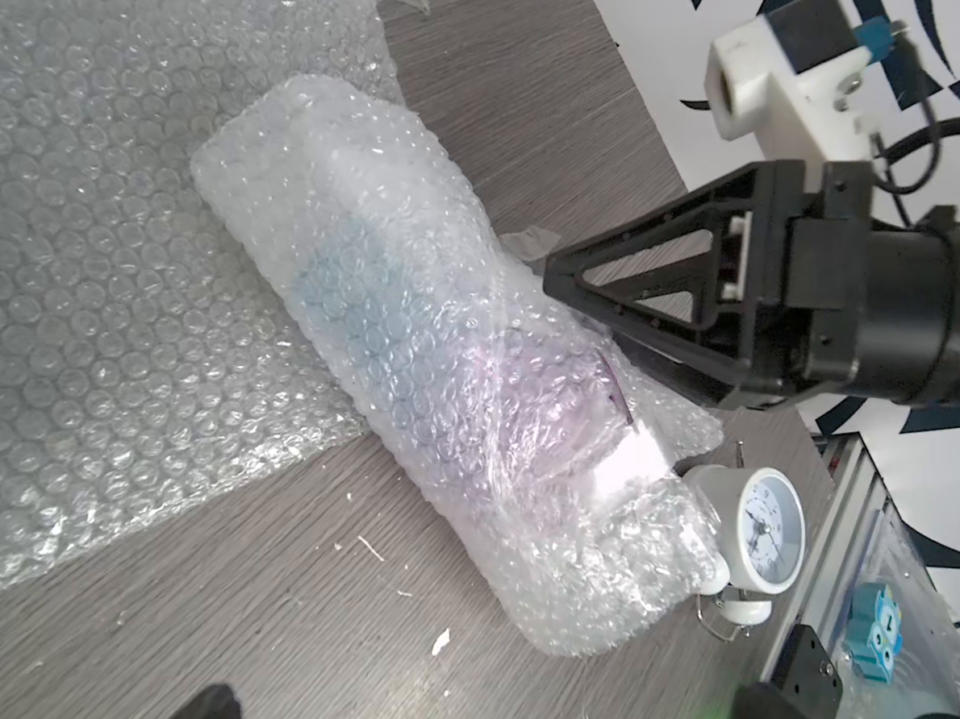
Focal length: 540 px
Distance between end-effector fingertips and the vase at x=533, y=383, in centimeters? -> 11.8 centimeters
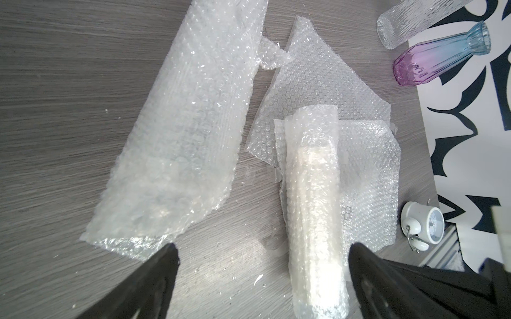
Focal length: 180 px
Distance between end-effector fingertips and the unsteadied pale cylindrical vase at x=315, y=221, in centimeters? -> 14.8 centimeters
